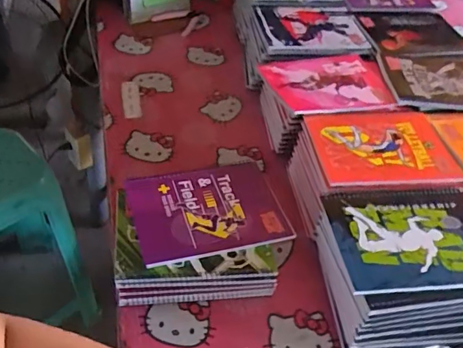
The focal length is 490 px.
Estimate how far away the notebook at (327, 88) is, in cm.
82.2
